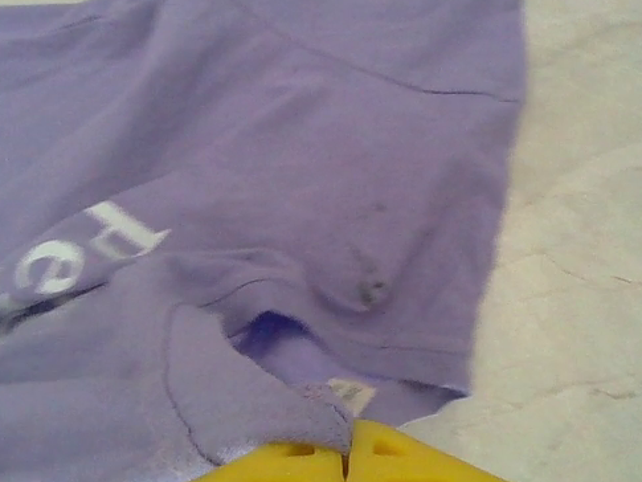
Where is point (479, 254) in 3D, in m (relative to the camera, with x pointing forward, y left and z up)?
(0.258, -0.080, -0.007)

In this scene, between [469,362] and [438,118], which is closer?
[469,362]

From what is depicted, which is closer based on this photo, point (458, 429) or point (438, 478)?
point (438, 478)

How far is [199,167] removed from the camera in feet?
0.913

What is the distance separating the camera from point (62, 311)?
22.5 centimetres

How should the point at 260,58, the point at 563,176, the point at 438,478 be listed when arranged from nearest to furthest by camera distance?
the point at 438,478, the point at 563,176, the point at 260,58

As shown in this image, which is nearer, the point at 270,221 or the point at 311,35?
the point at 270,221

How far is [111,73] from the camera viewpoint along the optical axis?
30.9 centimetres

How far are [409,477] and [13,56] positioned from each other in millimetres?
352

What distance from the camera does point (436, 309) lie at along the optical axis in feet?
0.824

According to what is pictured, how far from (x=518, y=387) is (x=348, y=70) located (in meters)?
0.187

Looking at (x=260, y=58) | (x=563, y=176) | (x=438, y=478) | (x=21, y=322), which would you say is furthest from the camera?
(x=260, y=58)

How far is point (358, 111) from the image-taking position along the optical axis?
0.280 metres

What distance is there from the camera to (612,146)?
26.2 cm

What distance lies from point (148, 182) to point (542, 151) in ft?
0.680

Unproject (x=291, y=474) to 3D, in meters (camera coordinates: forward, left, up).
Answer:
(0.071, 0.004, -0.032)

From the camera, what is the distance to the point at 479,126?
0.270m

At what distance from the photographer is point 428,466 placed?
71 mm

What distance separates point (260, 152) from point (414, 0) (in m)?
0.126

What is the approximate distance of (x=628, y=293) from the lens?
245mm

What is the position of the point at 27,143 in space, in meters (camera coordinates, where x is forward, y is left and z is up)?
(0.302, 0.168, 0.056)

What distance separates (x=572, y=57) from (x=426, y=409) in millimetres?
200

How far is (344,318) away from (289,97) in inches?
4.90
